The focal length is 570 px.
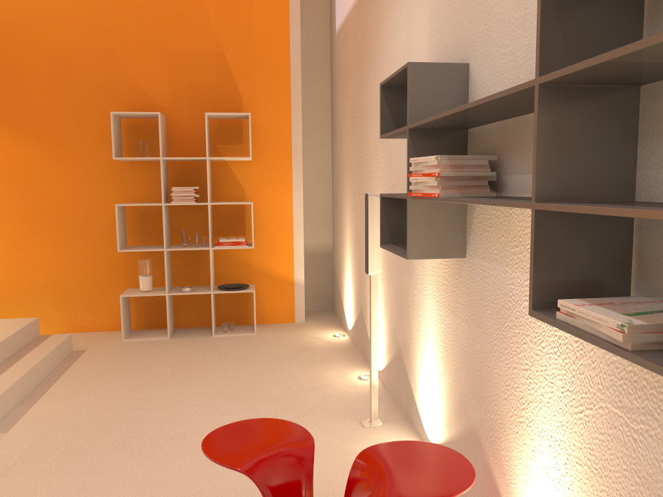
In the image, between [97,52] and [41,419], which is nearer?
[41,419]

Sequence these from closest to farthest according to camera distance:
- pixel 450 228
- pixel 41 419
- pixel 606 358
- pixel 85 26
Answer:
pixel 606 358 < pixel 450 228 < pixel 41 419 < pixel 85 26

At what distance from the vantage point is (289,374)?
13.7 feet

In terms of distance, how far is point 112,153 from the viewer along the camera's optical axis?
193 inches

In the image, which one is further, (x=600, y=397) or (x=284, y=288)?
(x=284, y=288)

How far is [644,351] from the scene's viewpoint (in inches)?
39.5

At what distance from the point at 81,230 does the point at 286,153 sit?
204 cm

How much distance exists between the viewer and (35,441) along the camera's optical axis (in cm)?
310

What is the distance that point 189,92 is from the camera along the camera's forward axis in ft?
17.5

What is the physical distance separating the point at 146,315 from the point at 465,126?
415cm

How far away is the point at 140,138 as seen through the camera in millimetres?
5313

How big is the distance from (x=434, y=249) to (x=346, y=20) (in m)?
3.27

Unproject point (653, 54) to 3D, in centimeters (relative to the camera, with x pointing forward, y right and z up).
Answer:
(99, 56, 34)

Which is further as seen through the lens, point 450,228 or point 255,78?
point 255,78

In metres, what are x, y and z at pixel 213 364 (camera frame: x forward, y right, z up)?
(4.41, -0.90, -0.89)

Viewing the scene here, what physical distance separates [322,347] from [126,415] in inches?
71.1

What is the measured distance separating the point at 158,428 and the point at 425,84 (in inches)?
93.0

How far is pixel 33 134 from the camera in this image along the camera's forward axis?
5171mm

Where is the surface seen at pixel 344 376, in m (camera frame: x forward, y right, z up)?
(4.11, 0.09, -0.92)

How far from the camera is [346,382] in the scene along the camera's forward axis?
3.99m

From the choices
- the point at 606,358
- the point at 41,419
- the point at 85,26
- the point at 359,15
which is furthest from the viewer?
the point at 85,26

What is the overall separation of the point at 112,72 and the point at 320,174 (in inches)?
87.7

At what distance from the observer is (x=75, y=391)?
3854 mm
